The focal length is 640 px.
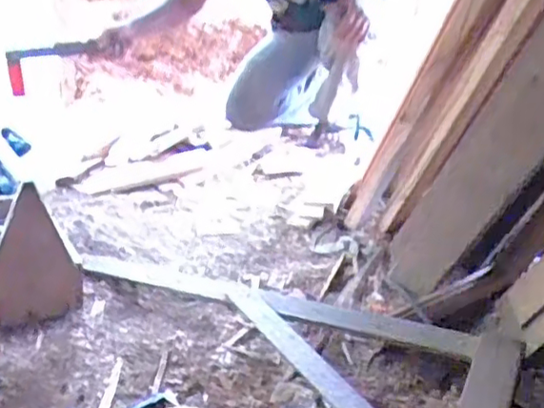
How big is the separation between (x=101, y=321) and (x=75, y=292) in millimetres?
89

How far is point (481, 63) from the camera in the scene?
1.008m

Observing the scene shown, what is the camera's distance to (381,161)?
1328mm

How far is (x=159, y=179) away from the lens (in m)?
1.716

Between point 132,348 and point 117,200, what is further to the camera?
point 117,200

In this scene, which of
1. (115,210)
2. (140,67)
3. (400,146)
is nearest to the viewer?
(400,146)

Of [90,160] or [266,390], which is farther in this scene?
[90,160]

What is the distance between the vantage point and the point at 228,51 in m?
2.411

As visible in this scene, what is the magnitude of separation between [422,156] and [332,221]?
9.61 inches

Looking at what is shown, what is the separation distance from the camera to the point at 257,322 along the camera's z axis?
1025 millimetres

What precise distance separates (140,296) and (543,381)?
67.2 centimetres

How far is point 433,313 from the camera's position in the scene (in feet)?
3.397

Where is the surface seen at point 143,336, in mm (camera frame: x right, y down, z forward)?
(-213, 220, 1058)

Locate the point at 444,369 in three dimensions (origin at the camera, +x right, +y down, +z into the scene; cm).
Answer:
(25.4, 24.3, 94.7)

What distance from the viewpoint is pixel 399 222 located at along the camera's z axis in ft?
4.524

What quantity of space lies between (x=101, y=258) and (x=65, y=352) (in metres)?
0.278

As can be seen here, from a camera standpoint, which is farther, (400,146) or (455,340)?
(400,146)

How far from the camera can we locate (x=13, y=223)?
1.002m

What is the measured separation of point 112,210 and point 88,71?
0.997 meters

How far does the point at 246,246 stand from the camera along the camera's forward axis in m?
1.330

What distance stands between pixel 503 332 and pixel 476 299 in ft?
0.585

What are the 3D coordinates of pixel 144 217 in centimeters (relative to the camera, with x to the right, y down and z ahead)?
(-29.2, 3.2, 145.8)

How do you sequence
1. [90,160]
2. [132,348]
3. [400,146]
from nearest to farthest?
[132,348], [400,146], [90,160]
